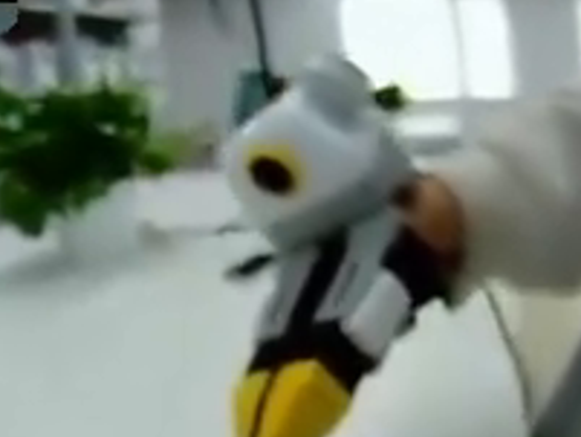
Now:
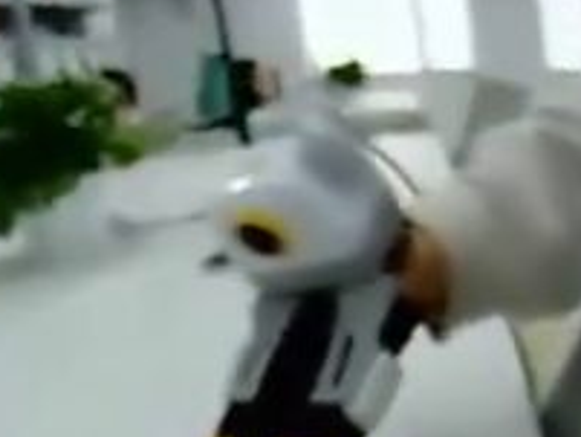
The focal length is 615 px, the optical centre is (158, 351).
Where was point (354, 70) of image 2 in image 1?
[393, 95]
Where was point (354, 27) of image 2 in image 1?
[394, 51]
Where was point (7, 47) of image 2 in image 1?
[50, 54]
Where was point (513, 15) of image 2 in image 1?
[553, 45]
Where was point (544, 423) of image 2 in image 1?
[538, 436]
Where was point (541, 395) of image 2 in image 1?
[537, 408]
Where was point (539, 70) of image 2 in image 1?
hidden
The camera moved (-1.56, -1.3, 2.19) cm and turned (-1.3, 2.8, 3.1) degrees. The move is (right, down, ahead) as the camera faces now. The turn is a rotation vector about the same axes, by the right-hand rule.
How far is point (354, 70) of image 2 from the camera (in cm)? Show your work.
Same point in image 1: (393, 95)
Lens distortion: too large to triangulate
Depth by eye ≈ 388.3 cm
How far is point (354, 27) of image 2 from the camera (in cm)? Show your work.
Same point in image 1: (394, 51)
Lens distortion: too large to triangulate
Depth by eye ≈ 427.3 cm
